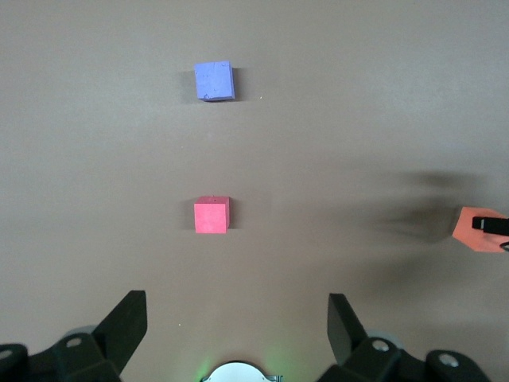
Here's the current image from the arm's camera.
Question: How wide does the pinkish-red cube at x=211, y=208 measure (inches)?
Answer: 2.5 inches

Question: distance from camera to the pinkish-red cube at x=211, y=208 (inches)?
Answer: 22.9 inches

Question: At what distance from the camera does the orange block at x=481, y=242 appear (inches)?
Answer: 21.1 inches

